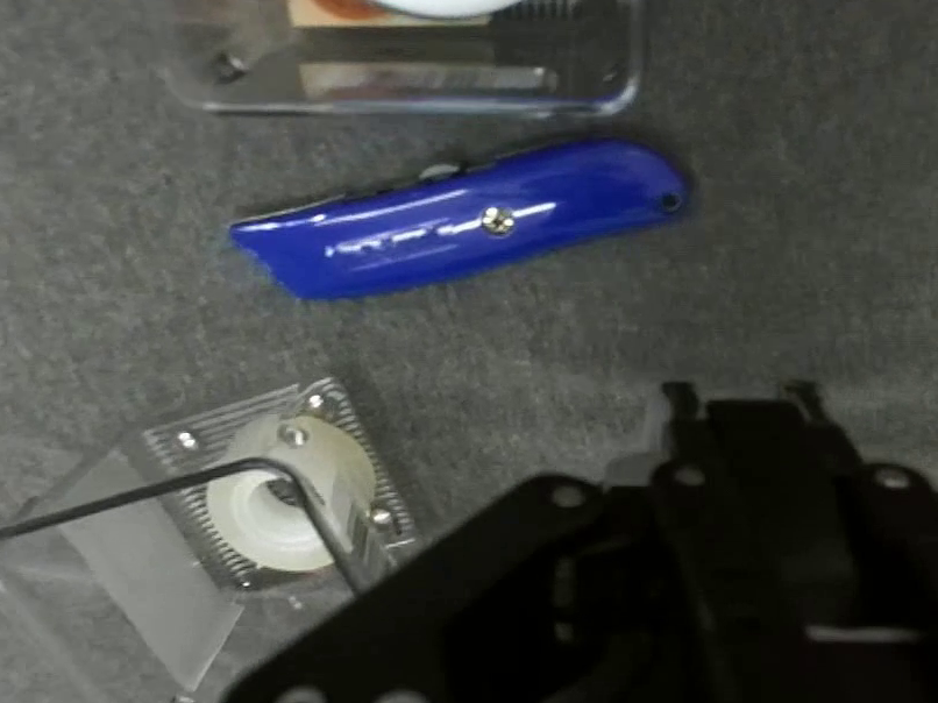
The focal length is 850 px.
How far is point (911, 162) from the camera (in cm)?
26.7
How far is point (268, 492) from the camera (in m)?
0.295
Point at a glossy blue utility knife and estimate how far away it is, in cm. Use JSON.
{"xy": [464, 218], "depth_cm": 25.9}
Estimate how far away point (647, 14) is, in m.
0.246
